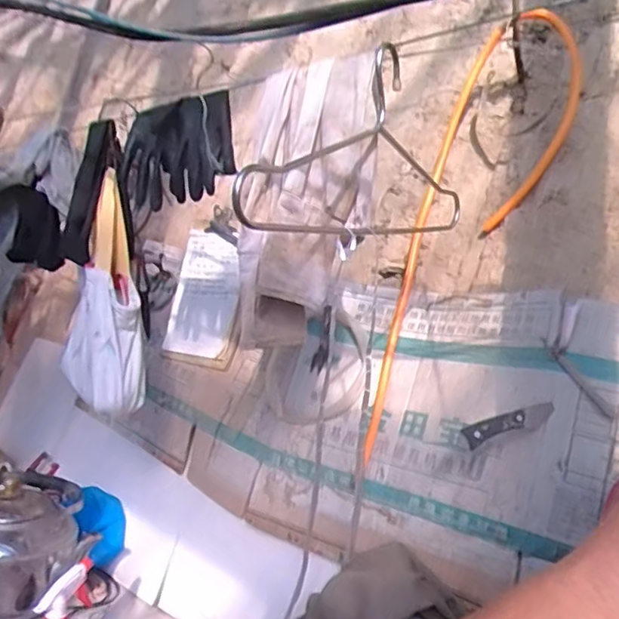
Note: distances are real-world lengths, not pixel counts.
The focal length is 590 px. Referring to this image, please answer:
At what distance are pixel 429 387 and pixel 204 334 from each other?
0.518 m

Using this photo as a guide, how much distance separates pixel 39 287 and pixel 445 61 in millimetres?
1361

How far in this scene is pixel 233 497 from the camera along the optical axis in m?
1.027

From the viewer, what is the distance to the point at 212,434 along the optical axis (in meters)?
1.096

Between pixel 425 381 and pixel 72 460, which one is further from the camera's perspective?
pixel 72 460

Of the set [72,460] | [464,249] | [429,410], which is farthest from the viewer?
[72,460]

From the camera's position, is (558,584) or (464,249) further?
(464,249)

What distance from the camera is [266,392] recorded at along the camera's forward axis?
40.54 inches

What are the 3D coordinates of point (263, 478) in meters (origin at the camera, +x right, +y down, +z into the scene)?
(-0.077, 0.282, 0.981)

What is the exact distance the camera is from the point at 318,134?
25.76 inches

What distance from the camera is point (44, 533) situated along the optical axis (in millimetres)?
1010

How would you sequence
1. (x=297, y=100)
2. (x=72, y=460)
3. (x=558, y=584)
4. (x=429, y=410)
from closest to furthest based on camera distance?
(x=558, y=584) < (x=297, y=100) < (x=429, y=410) < (x=72, y=460)

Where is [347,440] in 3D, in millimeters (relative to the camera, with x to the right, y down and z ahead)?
(61, 210, 943)

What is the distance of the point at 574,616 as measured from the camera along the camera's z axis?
8.31 inches

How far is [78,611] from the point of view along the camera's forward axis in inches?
40.02

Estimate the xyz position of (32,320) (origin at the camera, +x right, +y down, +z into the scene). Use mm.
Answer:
(-817, 32, 1734)

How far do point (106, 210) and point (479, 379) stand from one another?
0.613 metres

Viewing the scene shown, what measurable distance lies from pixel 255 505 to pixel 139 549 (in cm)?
31.6

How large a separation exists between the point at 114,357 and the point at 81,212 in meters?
0.224

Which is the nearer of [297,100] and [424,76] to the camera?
[297,100]

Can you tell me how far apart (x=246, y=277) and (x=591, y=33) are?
743mm

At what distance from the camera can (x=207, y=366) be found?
1.188 meters

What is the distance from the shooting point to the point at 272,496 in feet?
3.168
